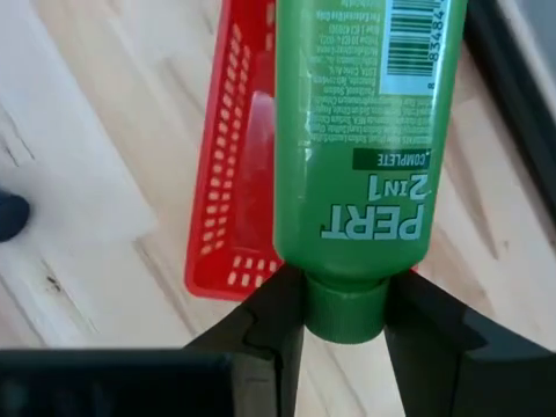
between pixel (321, 107) and pixel (134, 251) which is further from camera

pixel (134, 251)

What's the distance to the short green plastic shampoo bottle at (364, 151) from the camera position, in centimeters? Just the number.

7.7

Roughly how far is pixel (306, 148) from the short green plastic shampoo bottle at (364, 151) in the actual scene, in centimeters? Just the number.

1.2

What's the distance from my viewpoint to pixel (14, 35), in centimeters? Just the number.

23.0

what depth is pixel (306, 148) at
(in centimeters) Just the number.

8.0

Give me the depth of pixel (451, 16). (in centimeters) Just the number.

7.2

Need to know if pixel (61, 220) is further from the camera than pixel (306, 195). True or false?

true

Pixel (306, 195) from pixel (321, 107), distance, in centimeters? Just the number.

1.9

